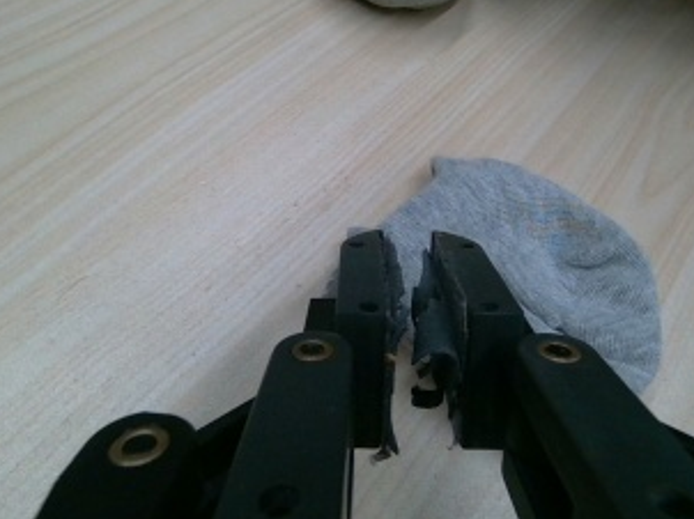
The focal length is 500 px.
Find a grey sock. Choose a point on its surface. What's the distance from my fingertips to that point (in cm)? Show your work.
Where the fingertips would meet: pixel (410, 279), depth ≈ 11.2 cm
Grey sock: pixel (571, 262), depth ≈ 14.5 cm
Ahead = object depth - fingertip depth = 14.5 - 11.2 = 3.3 cm
Right of the fingertips ≈ 5.0 cm
Down from the fingertips ≈ -0.3 cm
Total distance = sqrt(ahead^2 + right^2 + down^2) = sqrt(3.3^2 + 5.0^2 + (-0.3)^2) = 6.0 cm
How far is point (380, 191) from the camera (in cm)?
16.5
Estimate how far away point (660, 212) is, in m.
0.18
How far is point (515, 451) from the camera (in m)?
0.07
